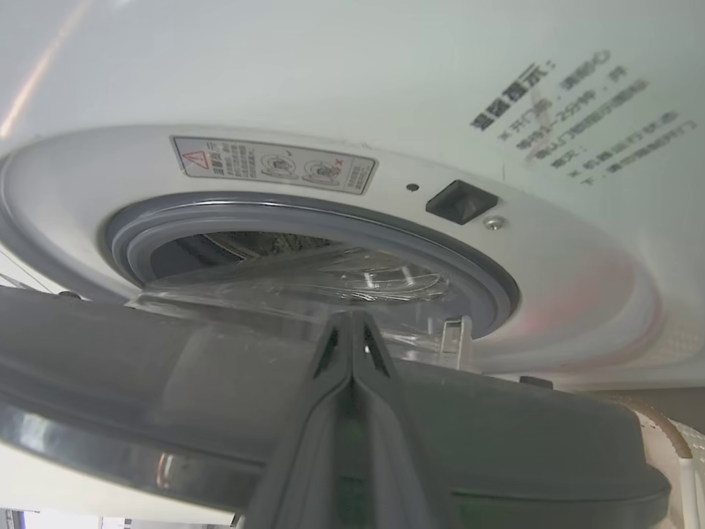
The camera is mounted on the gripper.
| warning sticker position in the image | (273, 164) |
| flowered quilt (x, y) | Not in the image. |
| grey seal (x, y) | (283, 216) |
